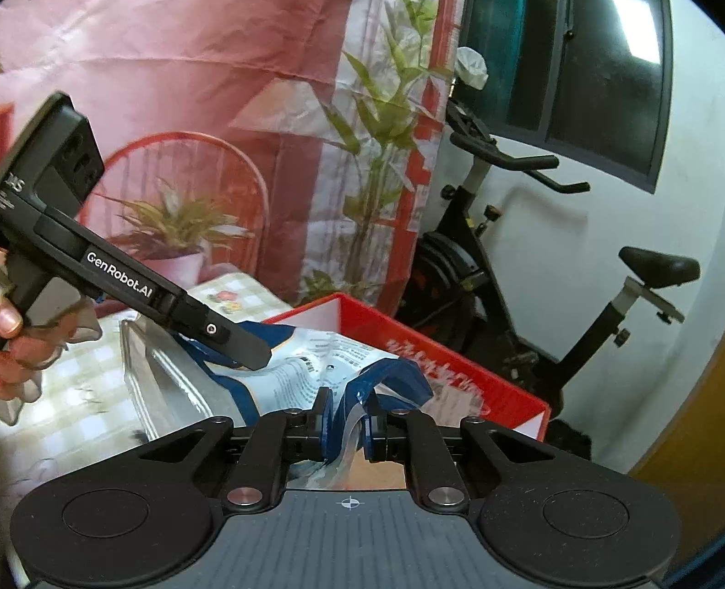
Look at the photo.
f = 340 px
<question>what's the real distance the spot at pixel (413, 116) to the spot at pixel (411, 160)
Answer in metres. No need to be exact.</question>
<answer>~0.13 metres.</answer>
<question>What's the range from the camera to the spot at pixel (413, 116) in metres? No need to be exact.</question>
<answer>~0.83 metres.</answer>
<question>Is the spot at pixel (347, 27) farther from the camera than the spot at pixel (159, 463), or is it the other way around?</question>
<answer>The spot at pixel (347, 27).</answer>
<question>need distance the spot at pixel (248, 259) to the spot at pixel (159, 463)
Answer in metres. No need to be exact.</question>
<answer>~0.73 metres.</answer>
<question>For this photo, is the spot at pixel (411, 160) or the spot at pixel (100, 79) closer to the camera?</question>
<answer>The spot at pixel (100, 79).</answer>
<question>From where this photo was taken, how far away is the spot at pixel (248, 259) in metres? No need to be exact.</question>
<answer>~0.74 metres.</answer>
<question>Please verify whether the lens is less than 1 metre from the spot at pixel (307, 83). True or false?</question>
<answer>True.</answer>
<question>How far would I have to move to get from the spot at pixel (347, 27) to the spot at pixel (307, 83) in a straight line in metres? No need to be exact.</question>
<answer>~0.18 metres.</answer>
